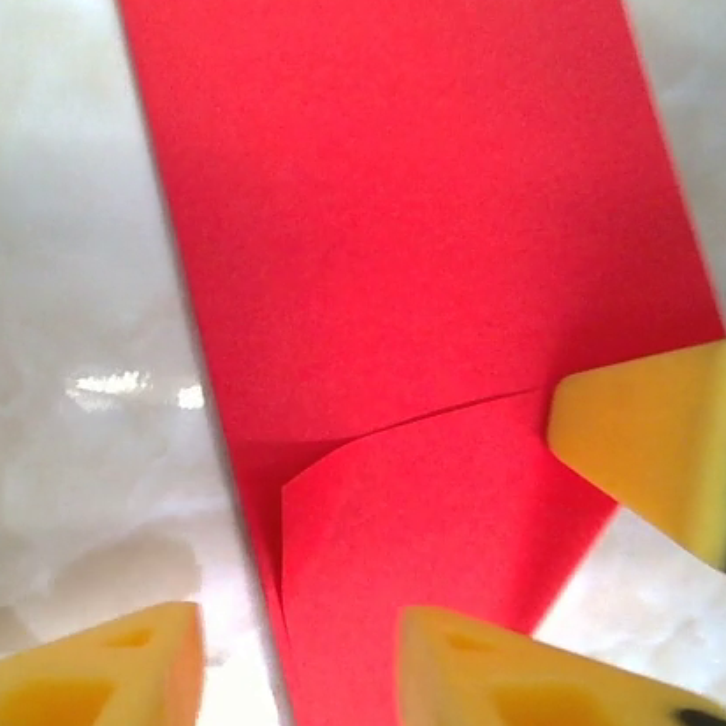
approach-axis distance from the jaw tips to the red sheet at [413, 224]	6.5 cm
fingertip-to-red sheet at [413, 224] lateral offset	2.1 cm right
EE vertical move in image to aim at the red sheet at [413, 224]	up
